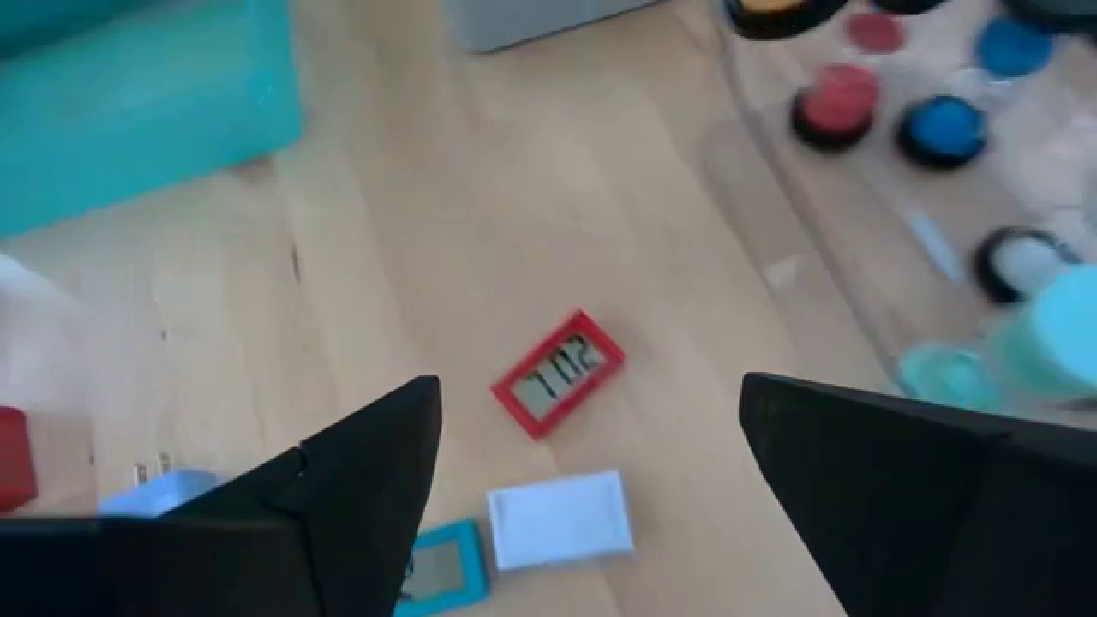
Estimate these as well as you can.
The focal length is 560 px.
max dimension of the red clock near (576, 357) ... 6.1cm
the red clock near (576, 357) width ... 3.4cm
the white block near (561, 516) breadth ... 3.5cm
